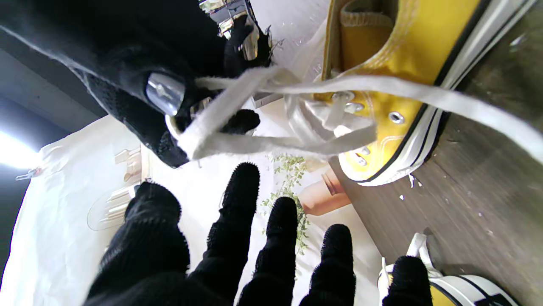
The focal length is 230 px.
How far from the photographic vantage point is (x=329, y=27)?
0.108 m

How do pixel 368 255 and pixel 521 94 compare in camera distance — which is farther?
pixel 368 255

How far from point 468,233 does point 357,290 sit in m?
0.321

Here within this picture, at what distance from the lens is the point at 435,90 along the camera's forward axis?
91 millimetres

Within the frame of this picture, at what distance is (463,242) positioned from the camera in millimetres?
175

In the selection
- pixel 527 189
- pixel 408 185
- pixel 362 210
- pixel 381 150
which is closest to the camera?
pixel 527 189

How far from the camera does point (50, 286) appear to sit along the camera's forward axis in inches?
24.58

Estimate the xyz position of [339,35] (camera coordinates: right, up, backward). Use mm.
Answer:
(37, 63, -112)

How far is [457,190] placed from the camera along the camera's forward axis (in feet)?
0.520

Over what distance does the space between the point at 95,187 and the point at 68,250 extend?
194 millimetres

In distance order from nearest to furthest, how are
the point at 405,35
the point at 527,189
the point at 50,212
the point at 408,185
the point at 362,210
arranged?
the point at 405,35, the point at 527,189, the point at 408,185, the point at 362,210, the point at 50,212

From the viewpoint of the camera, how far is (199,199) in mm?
631

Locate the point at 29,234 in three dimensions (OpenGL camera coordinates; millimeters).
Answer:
(-747, -222, -728)

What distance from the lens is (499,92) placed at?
0.104 meters

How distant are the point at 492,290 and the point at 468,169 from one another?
0.282 feet

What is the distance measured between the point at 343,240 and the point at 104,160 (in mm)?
889

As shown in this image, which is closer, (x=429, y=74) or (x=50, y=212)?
(x=429, y=74)

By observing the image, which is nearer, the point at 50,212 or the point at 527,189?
the point at 527,189

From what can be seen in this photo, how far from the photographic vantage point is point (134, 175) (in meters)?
0.726

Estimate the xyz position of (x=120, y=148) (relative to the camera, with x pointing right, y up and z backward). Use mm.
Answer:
(-492, 59, -799)

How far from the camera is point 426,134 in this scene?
5.49 inches

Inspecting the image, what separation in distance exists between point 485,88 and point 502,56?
1.7cm

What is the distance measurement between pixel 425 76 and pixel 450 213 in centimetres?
13.9
